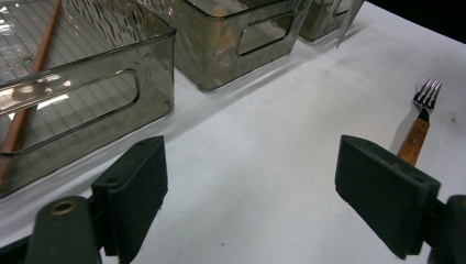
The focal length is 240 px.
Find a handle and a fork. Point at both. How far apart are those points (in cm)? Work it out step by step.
Handle: pixel (410, 150), depth ~ 21.6 cm
Fork: pixel (424, 99), depth ~ 29.3 cm
Offset in the image plane ~ 9.5 cm
Depth offset = 29.3 - 21.6 = 7.7 cm
Straight-line distance = sqrt(offset in the image plane**2 + depth offset**2) = sqrt(9.5**2 + 7.7**2) = 12.2 cm
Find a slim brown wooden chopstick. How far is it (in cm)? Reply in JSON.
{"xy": [13, 139], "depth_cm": 16.0}
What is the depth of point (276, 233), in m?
0.161
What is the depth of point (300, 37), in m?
0.342
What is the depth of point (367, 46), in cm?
36.7
